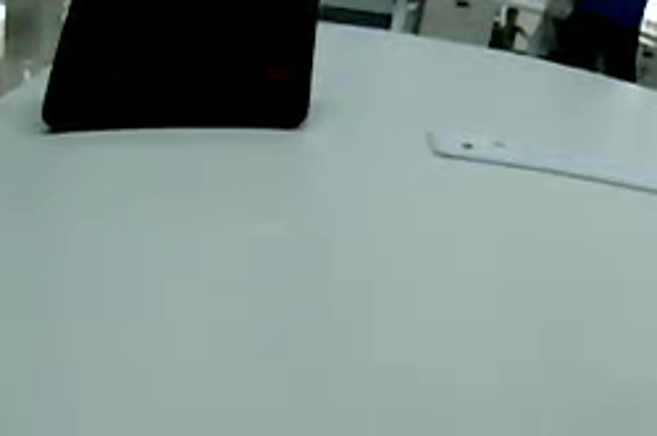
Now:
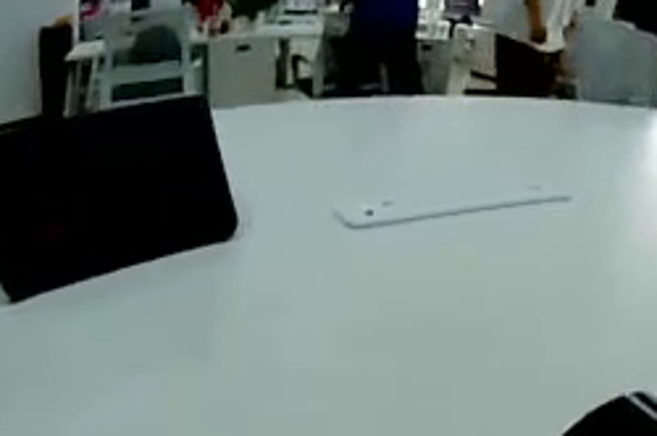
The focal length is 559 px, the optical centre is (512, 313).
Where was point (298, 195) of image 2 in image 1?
[404, 113]
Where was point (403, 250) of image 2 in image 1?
[481, 193]
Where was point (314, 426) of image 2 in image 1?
[212, 339]
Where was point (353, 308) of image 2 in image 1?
[371, 231]
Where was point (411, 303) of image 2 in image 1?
[446, 247]
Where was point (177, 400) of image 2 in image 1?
[106, 259]
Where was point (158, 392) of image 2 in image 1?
[97, 245]
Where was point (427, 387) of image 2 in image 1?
[386, 347]
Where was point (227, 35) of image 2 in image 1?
out of view
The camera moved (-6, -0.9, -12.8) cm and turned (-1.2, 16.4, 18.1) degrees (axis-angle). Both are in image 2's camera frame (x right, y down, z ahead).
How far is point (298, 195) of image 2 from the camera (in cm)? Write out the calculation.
Match in image 1: (404, 113)
Lens distortion: too large to triangulate
Estimated depth ~ 57.4 cm
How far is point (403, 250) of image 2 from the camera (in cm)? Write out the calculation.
Match in image 1: (481, 193)
Lens distortion: small
With the camera's turn undone = (481, 193) rotated by (1.2, -16.4, -18.1) degrees = (274, 215)
Parallax in x = 274 - 403 = -129 px
Pixels from centre = 274 - 512 = -238 px
Depth = (focal length * move right - pixels from centre * move ahead) / parallax = (559 * (-6) - (-238) * (-12.8)) / (-129) = (-3354 - 3046.4) / (-129) = -6400.4 / (-129) = 49.6 cm
